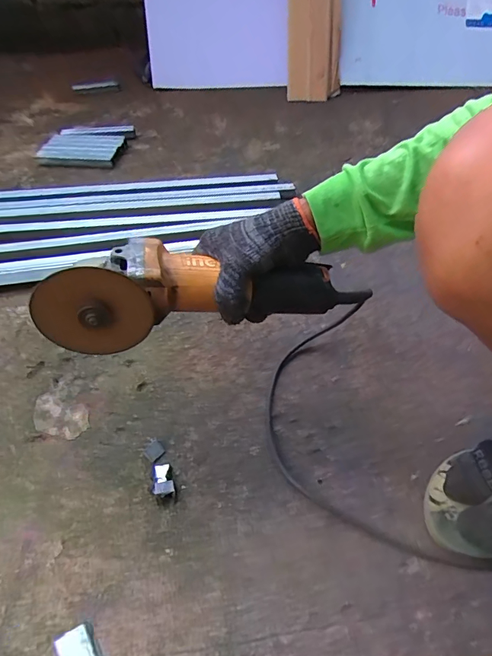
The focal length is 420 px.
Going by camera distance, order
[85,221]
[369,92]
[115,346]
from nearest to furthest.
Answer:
1. [115,346]
2. [85,221]
3. [369,92]

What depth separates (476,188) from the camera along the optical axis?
192mm

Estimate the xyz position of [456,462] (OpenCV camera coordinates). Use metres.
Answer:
(0.222, 0.142, 0.448)

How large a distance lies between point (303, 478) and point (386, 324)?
0.836 ft

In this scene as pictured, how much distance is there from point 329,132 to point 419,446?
2.630ft

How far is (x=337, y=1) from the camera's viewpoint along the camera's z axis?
1002mm

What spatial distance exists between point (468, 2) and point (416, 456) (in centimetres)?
119.8

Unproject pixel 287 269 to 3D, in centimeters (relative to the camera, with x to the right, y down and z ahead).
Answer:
(4.2, -6.0, 42.8)

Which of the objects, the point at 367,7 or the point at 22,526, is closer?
the point at 22,526

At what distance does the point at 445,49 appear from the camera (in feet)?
3.63

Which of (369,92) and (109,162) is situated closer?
(109,162)

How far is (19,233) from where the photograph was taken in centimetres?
71.4

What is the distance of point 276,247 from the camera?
1.294 ft

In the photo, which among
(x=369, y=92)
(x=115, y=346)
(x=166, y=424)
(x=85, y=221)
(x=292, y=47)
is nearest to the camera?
(x=115, y=346)

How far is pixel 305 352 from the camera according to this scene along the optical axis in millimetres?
571

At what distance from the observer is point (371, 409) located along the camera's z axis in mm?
519

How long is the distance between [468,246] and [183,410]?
1.288 ft

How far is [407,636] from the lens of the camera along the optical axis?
0.38 metres

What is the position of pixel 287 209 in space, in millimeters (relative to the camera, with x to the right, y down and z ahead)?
(39, -111, 397)

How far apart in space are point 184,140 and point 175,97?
0.24m

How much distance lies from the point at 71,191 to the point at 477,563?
829mm

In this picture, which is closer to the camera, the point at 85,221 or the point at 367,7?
the point at 85,221

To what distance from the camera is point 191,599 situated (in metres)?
0.40
